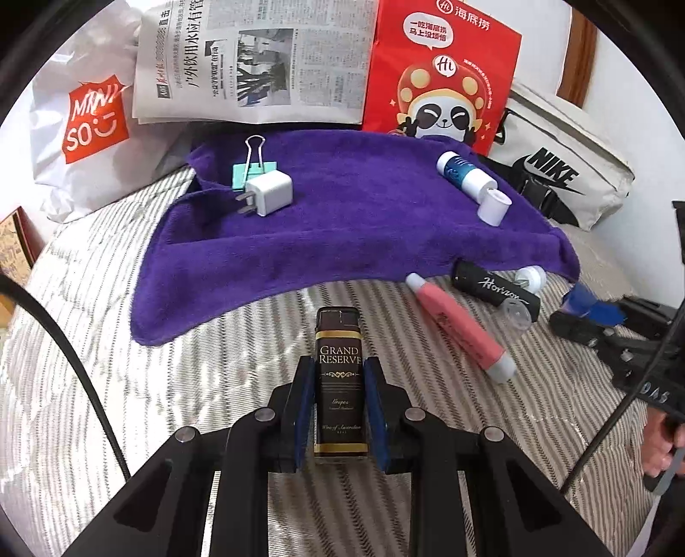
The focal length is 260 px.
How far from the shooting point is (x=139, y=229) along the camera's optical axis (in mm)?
188

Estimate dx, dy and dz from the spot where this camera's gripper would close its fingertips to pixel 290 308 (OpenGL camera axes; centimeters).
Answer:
(-2.7, 2.8, -1.9)

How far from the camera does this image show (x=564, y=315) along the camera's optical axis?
0.130 m

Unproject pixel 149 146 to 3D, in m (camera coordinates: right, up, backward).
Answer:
(-0.206, 0.165, -0.197)

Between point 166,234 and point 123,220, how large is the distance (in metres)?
0.145

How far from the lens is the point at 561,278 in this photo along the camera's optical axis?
0.201 meters

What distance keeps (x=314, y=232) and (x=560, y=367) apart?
194 millimetres

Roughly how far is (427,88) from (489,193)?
0.170 meters

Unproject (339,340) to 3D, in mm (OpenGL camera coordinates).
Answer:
(1, -21, -127)

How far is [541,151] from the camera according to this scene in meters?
0.277

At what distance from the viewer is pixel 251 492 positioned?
0.149ft

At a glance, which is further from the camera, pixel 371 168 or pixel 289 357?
pixel 371 168

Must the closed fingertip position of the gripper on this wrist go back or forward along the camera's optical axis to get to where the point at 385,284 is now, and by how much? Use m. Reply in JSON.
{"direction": "forward", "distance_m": 0.037}

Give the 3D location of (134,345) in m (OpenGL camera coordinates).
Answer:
(-0.122, -0.029, -0.121)

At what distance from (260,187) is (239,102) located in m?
0.128

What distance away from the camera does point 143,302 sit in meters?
0.120

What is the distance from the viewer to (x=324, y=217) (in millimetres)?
202

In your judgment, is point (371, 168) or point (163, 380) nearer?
point (163, 380)

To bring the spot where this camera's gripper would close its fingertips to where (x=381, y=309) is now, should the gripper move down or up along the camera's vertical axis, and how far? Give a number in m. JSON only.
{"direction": "up", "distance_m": 0.028}

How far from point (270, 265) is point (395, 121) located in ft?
0.898

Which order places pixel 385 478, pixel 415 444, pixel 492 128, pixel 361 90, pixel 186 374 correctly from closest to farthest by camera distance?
pixel 415 444
pixel 385 478
pixel 186 374
pixel 361 90
pixel 492 128

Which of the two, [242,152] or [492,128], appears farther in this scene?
[492,128]

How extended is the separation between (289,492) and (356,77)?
371mm

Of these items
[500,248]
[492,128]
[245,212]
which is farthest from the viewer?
[492,128]

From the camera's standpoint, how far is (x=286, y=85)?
0.215 metres

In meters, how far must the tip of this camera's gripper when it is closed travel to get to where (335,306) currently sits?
0.031

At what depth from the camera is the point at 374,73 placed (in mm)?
228
